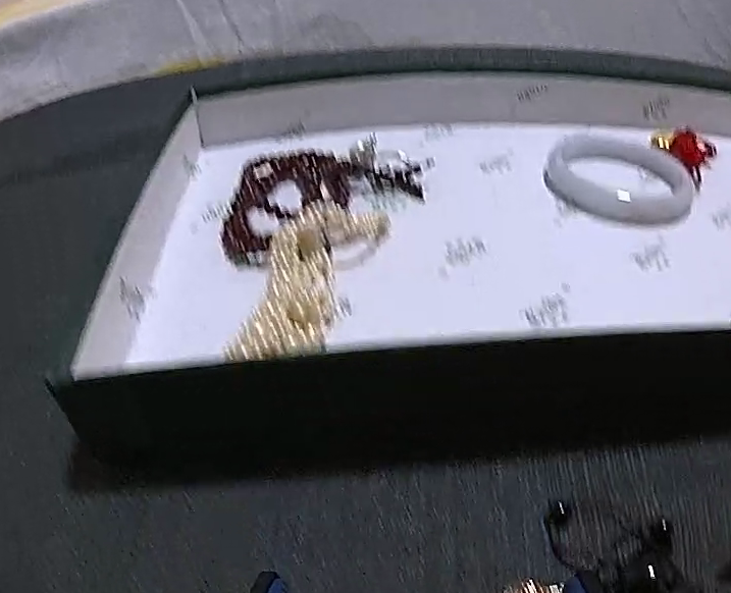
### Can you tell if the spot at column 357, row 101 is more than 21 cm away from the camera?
Yes

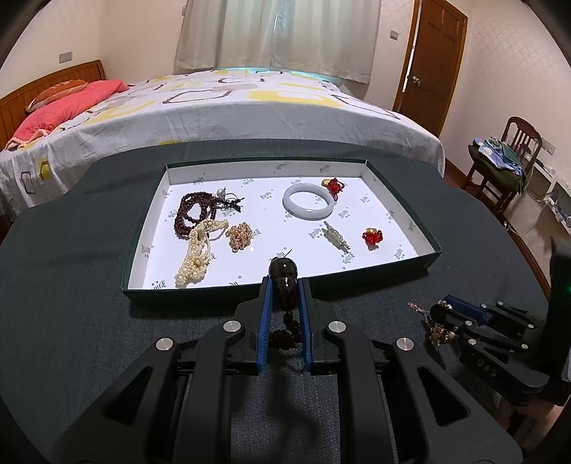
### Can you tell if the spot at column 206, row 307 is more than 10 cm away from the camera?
Yes

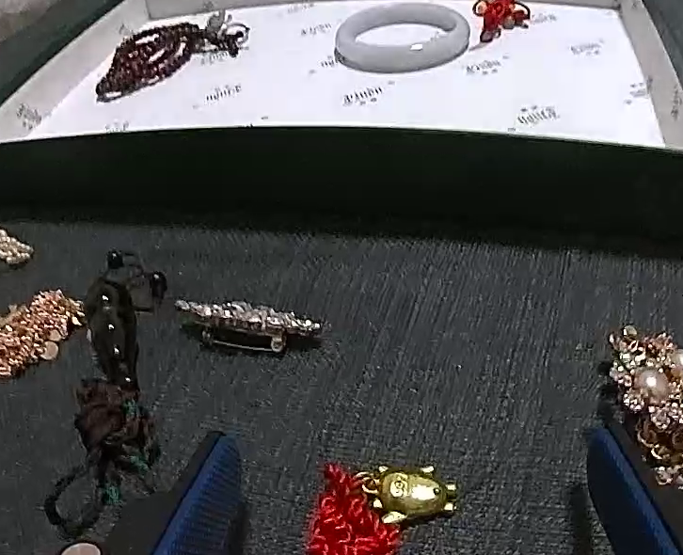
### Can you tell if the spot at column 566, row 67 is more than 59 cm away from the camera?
No

